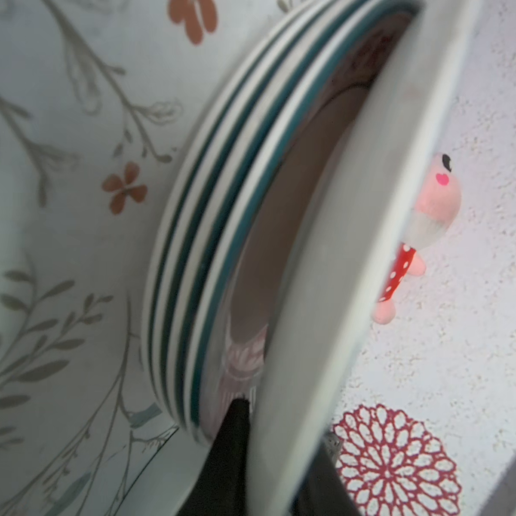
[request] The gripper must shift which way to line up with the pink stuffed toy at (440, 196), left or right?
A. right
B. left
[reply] A
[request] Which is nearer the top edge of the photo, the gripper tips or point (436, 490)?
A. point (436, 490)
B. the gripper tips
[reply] B
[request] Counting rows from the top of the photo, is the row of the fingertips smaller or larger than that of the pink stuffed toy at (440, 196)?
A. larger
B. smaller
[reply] A
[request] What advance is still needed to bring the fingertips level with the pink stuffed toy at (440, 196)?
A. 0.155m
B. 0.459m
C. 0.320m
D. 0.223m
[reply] D
